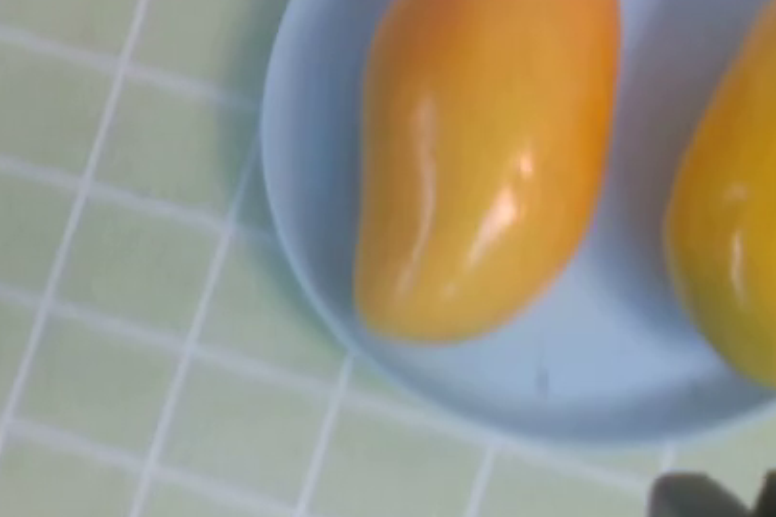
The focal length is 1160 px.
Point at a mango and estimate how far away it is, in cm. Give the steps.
Position in the image: (490, 70)
Edge pixels: (362, 118), (609, 132)
Apparent size = √((609 − 362)² + (132 − 118)²) = 247 px
Actual size ≈ 6.7 cm
Distance from the camera = focal length × actual size ÷ apparent size = 1160 × 6.7 ÷ 247 = 31.5 cm
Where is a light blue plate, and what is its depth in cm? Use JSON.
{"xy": [602, 364], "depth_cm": 34.2}
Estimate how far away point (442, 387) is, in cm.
34.7
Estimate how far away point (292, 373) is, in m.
0.354
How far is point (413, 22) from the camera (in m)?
0.311
